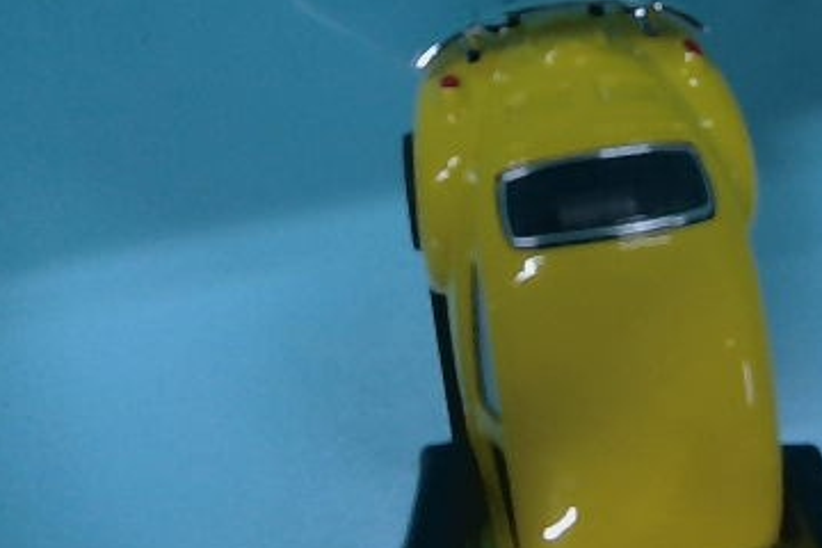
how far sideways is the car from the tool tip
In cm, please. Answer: left by 0.7 cm
